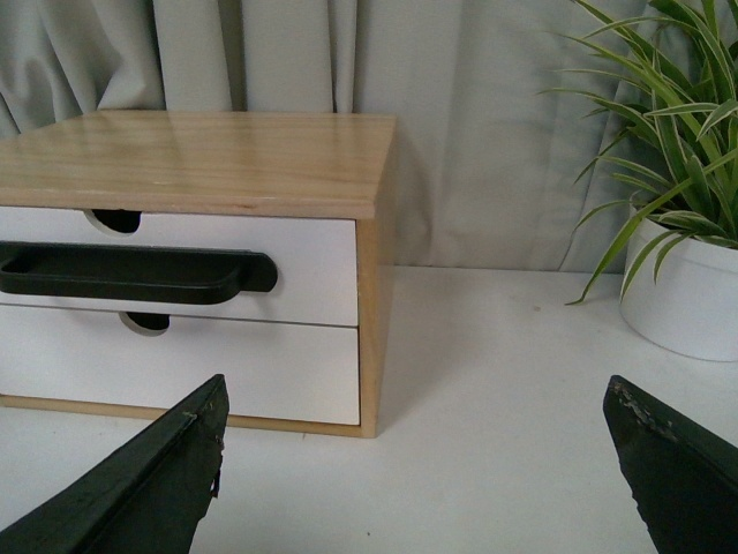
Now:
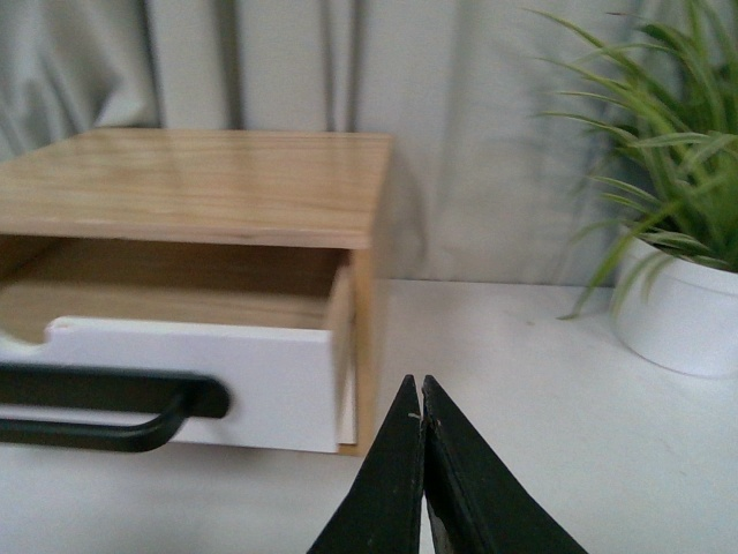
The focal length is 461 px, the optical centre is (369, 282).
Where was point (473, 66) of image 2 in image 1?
[479, 45]
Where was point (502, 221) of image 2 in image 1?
[507, 205]
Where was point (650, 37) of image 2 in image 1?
[661, 12]
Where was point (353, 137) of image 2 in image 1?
[357, 118]
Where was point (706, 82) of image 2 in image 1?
[717, 58]
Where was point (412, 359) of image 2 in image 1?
[417, 344]
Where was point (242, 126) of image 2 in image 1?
[245, 107]
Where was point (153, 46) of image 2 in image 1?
[156, 26]
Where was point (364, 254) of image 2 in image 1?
[370, 224]
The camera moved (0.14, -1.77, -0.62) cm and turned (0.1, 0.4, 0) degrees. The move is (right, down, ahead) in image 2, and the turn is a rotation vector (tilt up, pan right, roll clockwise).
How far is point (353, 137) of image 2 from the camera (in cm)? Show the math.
Match in image 1: (357, 118)
Lens distortion: small
With the camera's turn undone = (357, 118) rotated by (-0.1, -0.4, 0) degrees = (354, 119)
Disparity in y = 119 - 137 = -18 px
Pixels from centre = 119 - 282 = -163 px
Depth = (focal length * move down - pixels from centre * move ahead) / disparity = (461 * (-1.77) - (-163) * (-0.62)) / (-18) = (-815.97 - 101.06) / (-18) = -917.03 / (-18) = 50.9 cm
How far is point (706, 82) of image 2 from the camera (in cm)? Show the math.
Match in image 1: (717, 58)
Lens distortion: small
With the camera's turn undone = (717, 58) rotated by (-0.1, -0.4, 0) degrees = (712, 60)
Disparity in y = 60 - 82 = -22 px
Pixels from centre = 60 - 282 = -222 px
Depth = (focal length * move down - pixels from centre * move ahead) / disparity = (461 * (-1.77) - (-222) * (-0.62)) / (-22) = (-815.97 - 137.64) / (-22) = -953.61 / (-22) = 43.3 cm
